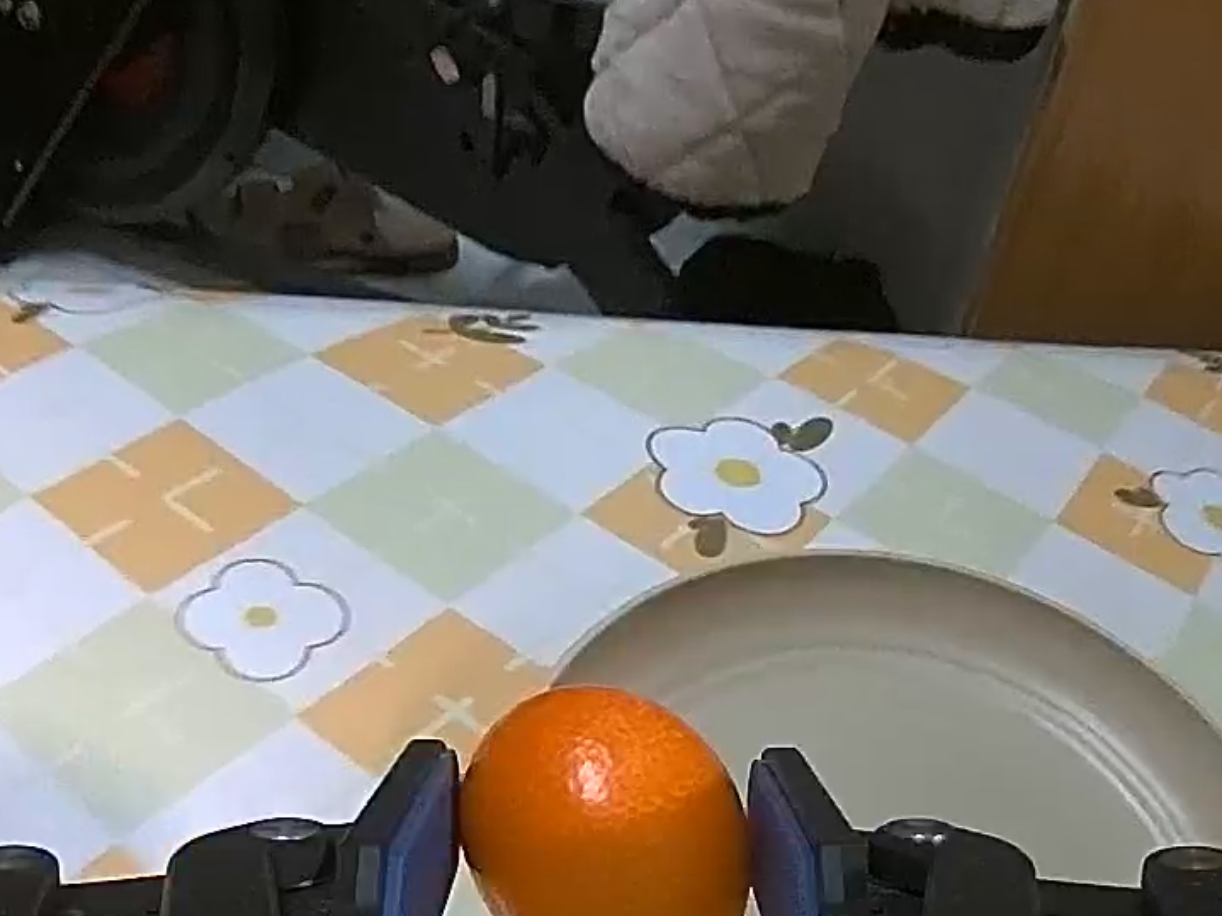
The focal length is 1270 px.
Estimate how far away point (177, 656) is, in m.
0.308
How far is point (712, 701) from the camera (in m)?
0.311
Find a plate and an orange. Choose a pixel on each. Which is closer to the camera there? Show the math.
Plate: pixel (967, 685), depth ≈ 32.9 cm
Orange: pixel (605, 864), depth ≈ 13.8 cm
Comparison: 13.8 < 32.9
Closer to the camera: orange
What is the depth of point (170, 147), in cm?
119.0
